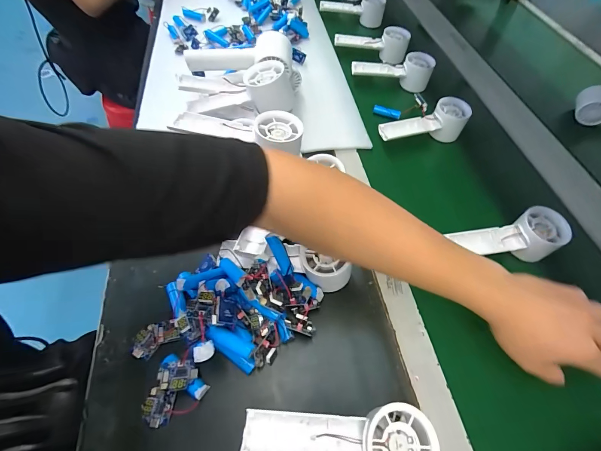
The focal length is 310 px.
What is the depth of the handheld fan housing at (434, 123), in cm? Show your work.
Edges: (383, 140), (468, 104)
Physical span ≈ 15.9 cm
Span in pixels = √((468 − 383)² + (140 − 104)²) = 92 px
Depth = focal length × physical span / span in pixels = 310 × 15.9 / 92 = 53.6 cm
